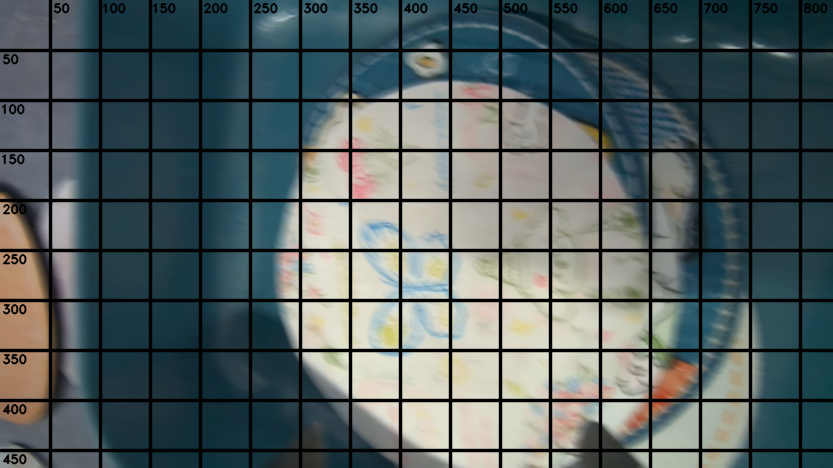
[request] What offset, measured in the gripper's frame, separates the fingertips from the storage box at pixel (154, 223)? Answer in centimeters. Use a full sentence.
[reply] To land the fingertips on the storage box at pixel (154, 223), translate the gripper 14.8 centimeters to the left, 2.9 centimeters up and 9.1 centimeters forward.
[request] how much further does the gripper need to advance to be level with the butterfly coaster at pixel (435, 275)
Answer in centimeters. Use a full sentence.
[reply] The approach depth from the fingertips to the butterfly coaster at pixel (435, 275) is about 7.3 centimeters.
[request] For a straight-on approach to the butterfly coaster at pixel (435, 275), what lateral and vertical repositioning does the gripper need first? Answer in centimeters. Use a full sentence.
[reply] Pointing the fingers straight at the butterfly coaster at pixel (435, 275) calls for a shift of 0.7 centimeters to the left and 1.2 centimeters up.
